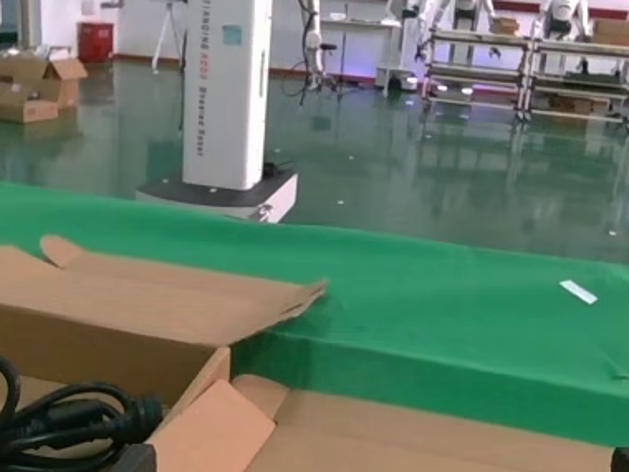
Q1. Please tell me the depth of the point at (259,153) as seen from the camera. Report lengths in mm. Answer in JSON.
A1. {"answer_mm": 2710}

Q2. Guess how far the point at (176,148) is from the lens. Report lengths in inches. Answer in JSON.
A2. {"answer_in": 166.9}

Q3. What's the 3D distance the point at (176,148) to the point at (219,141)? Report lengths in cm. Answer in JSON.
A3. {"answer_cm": 173.5}

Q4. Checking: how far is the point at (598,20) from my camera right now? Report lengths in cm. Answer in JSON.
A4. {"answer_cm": 579.3}

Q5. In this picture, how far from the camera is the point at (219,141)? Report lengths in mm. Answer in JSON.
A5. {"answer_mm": 2597}

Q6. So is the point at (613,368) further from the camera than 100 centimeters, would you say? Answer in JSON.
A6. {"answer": false}

